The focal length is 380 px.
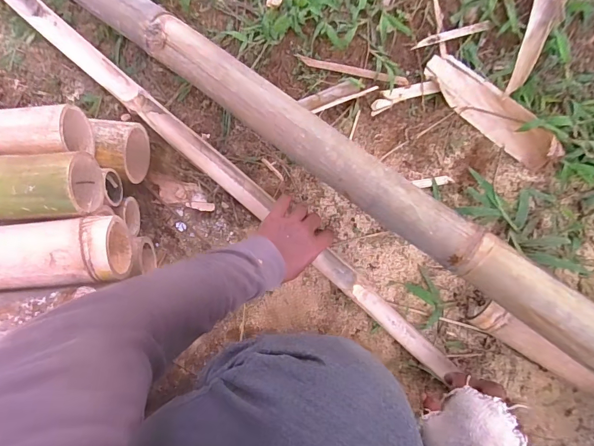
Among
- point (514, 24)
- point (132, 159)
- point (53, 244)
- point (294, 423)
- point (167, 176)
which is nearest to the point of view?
point (294, 423)

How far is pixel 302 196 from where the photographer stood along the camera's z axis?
62.7cm

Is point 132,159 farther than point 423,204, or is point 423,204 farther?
point 132,159

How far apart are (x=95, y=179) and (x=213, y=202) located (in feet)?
0.65

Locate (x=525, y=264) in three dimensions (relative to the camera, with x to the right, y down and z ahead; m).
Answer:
(0.254, 0.051, 0.465)

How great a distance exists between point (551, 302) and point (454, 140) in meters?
0.30

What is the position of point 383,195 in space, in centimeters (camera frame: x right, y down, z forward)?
(10.3, -3.0, 49.4)

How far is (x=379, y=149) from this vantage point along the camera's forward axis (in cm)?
65.2

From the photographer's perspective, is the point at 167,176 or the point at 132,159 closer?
the point at 132,159

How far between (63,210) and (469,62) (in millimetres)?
636

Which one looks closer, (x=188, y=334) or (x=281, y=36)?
(x=188, y=334)

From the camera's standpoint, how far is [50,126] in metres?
0.44

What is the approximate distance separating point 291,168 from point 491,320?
0.37 metres

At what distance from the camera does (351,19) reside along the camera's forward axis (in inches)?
25.94

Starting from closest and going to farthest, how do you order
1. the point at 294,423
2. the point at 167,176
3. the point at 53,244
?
1. the point at 294,423
2. the point at 53,244
3. the point at 167,176

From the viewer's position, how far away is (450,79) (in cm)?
66.2

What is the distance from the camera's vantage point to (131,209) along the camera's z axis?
0.56m

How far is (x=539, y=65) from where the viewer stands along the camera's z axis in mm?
658

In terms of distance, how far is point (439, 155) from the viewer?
25.63 inches

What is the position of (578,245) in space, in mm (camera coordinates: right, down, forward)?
(412, 40, 627)

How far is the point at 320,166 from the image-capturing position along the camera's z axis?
0.51m

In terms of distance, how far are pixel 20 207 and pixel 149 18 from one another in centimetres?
33.8

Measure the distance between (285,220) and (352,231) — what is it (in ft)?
0.46
